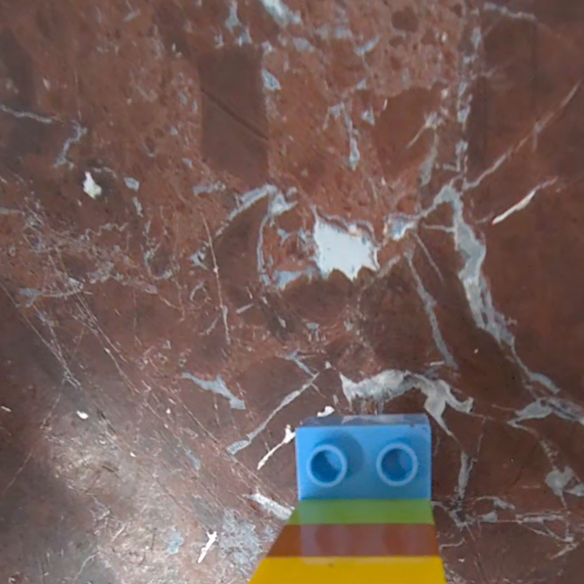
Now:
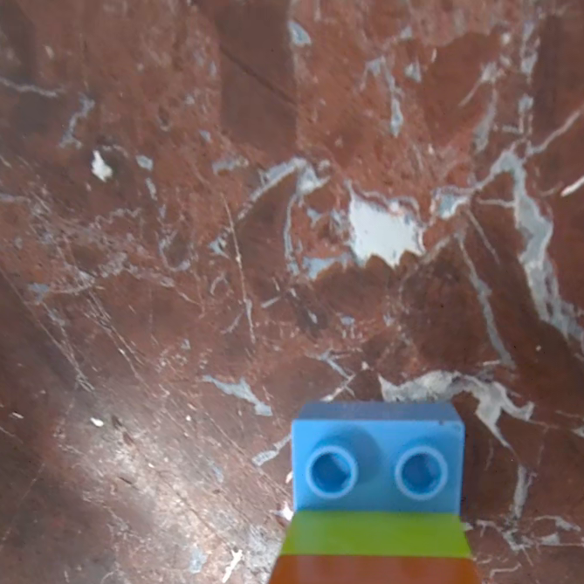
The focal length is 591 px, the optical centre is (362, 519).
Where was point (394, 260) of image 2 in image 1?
[353, 274]
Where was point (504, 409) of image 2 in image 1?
[448, 403]
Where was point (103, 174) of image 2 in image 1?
[93, 192]
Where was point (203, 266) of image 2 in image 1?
[184, 276]
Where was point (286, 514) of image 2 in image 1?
[262, 499]
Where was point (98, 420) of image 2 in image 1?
[83, 413]
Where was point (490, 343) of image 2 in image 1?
[435, 346]
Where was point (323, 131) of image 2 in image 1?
[291, 163]
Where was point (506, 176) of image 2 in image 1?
[447, 206]
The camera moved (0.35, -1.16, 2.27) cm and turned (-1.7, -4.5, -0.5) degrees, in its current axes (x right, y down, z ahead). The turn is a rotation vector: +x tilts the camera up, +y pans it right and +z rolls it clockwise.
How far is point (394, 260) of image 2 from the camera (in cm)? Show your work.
Same point in image 1: (353, 274)
Lens distortion: small, but non-square pixels can throw off triangulation
Depth by eye ≈ 15.7 cm
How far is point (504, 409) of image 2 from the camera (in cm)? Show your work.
Same point in image 1: (448, 403)
Lens distortion: small, but non-square pixels can throw off triangulation
Depth by eye ≈ 16.4 cm
